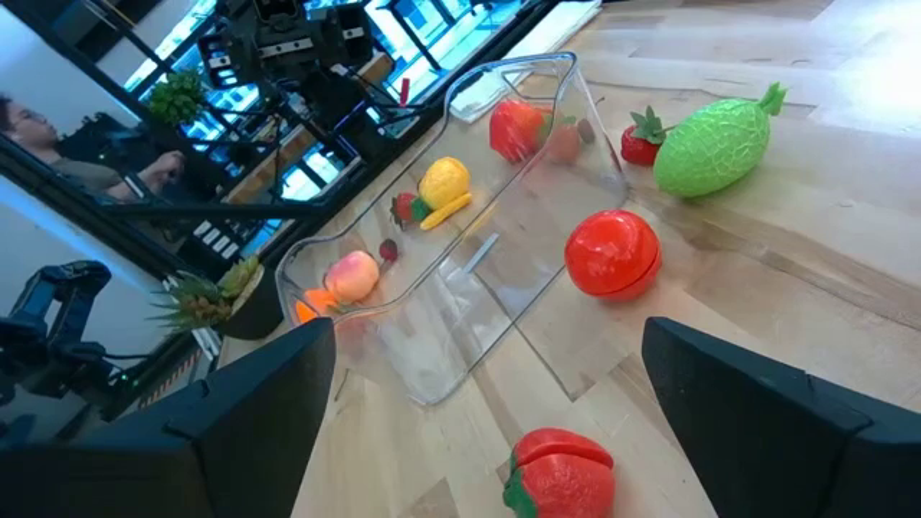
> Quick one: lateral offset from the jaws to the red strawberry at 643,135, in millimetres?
right 119
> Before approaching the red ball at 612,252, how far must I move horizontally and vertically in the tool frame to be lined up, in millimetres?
right 74, down 34
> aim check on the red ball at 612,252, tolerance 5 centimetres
no
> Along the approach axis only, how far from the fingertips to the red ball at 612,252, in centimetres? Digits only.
14.9
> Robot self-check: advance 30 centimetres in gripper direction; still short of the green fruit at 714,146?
no
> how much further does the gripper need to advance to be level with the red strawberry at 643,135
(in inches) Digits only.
9.6
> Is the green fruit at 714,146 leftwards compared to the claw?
no
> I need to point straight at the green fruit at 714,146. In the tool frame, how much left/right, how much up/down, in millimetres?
right 133, up 22
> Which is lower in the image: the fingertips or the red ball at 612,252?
the fingertips
